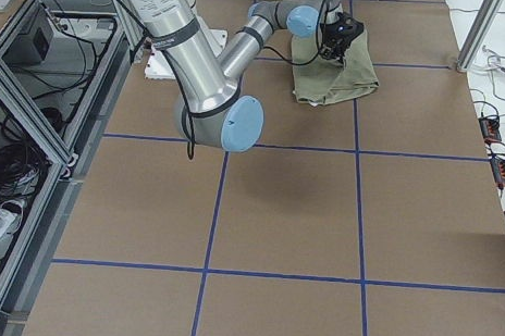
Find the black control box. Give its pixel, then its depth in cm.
(31, 47), 242.2 cm
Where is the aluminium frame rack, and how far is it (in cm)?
(19, 119), 178.1 cm
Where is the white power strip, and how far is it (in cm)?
(3, 220), 184.9 cm
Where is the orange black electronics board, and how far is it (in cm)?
(490, 125), 137.2 cm
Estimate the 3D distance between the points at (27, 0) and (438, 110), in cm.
175.6
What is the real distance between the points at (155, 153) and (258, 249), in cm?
44.7
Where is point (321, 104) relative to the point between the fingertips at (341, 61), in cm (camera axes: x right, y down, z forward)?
-6.0, 13.6, 4.1
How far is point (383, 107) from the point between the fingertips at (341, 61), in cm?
21.0
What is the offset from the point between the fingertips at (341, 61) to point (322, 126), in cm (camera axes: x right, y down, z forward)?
-6.1, 21.3, -0.9
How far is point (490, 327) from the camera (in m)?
0.941
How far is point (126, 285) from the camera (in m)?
0.998
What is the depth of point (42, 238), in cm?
198.8
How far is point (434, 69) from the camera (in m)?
1.451
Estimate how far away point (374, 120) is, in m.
1.309
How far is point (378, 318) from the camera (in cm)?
95.6
